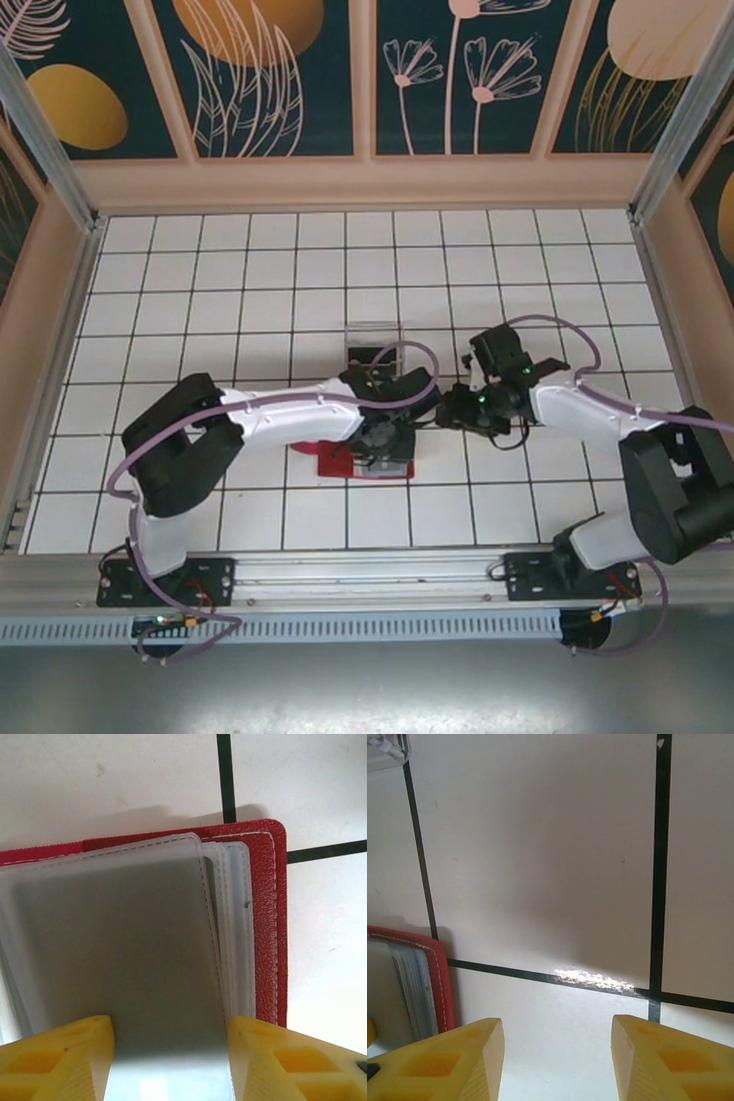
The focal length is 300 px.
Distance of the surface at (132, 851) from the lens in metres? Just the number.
0.082

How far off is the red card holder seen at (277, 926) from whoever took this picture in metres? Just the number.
0.095

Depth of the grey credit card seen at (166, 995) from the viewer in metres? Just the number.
0.092

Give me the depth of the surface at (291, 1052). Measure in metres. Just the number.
0.072

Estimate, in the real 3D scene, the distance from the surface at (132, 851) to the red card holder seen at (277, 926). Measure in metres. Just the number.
0.049

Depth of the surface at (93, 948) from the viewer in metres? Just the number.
0.086

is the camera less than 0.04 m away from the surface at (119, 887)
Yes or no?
no

